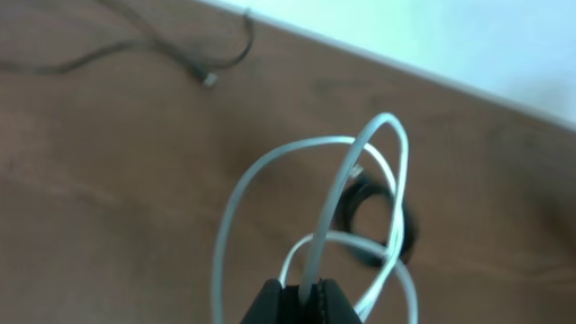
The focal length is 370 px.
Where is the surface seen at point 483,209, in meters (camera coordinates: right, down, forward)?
(0.325, 0.079, 0.592)

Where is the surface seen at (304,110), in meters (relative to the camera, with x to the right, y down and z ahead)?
(0.026, -0.079, 0.564)

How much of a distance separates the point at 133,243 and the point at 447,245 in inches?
16.95

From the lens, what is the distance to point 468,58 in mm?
601

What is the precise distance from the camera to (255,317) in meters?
0.07

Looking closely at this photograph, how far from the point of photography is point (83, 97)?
0.47 metres

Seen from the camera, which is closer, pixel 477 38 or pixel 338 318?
pixel 338 318

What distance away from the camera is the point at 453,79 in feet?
2.12

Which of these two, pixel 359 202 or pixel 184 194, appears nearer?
pixel 184 194

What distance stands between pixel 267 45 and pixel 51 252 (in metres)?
0.41

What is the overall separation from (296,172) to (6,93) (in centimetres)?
36.1

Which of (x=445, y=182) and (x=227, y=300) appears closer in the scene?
(x=227, y=300)

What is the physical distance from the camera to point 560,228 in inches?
24.82

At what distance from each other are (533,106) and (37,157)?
80.2 cm

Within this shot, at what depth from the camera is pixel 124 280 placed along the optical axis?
38.8cm

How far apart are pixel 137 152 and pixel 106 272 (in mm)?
144

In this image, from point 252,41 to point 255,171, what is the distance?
0.23 m

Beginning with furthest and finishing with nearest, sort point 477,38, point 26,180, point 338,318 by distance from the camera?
point 477,38 → point 26,180 → point 338,318

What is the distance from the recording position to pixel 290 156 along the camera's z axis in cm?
52.0

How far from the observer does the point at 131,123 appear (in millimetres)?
470

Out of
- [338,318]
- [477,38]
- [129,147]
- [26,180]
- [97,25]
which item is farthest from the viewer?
[477,38]

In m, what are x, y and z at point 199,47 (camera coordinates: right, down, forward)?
(-0.132, -0.170, 0.555)

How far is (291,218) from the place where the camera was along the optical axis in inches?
18.83
